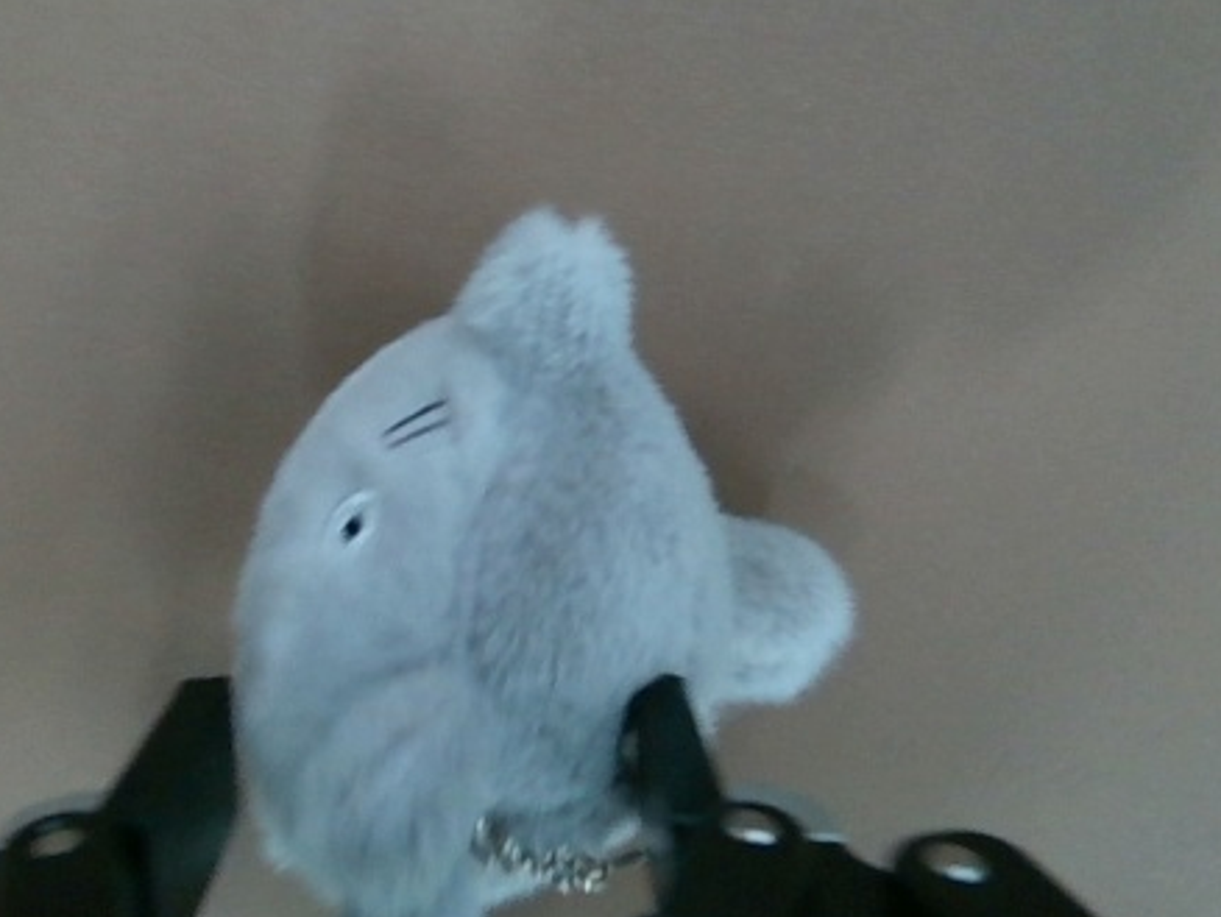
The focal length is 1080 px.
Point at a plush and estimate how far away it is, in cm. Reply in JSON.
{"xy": [492, 547], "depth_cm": 14.0}
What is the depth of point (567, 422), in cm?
14.4
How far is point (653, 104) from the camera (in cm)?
18.8
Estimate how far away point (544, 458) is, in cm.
14.3
